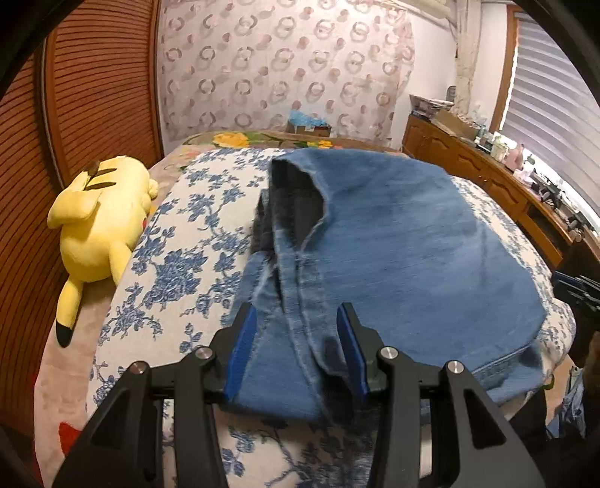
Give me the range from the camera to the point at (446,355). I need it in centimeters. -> 11.9 centimeters
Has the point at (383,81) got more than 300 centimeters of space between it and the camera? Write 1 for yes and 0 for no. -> 0
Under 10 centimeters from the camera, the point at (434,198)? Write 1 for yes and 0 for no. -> 0
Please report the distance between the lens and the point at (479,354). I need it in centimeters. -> 11.7 centimeters
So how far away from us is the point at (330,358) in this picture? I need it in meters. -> 0.119 meters
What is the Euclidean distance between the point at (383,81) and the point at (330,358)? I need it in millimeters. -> 2279 millimeters
